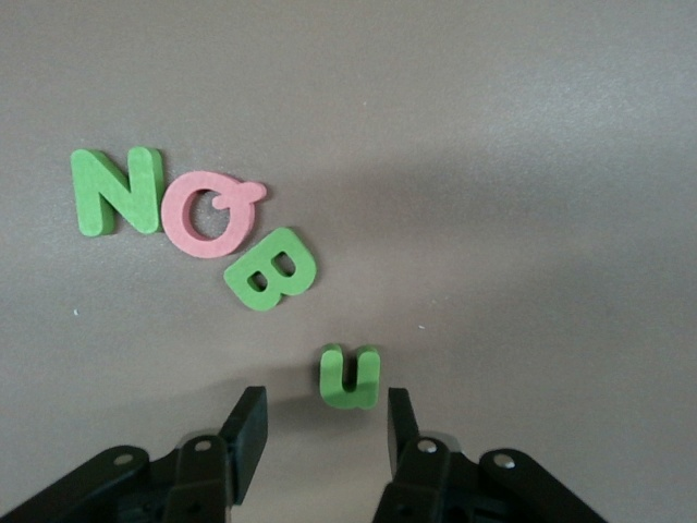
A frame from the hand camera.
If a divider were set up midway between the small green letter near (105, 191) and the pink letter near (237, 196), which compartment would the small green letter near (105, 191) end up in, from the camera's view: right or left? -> left
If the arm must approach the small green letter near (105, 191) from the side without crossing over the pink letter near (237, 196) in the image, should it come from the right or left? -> left
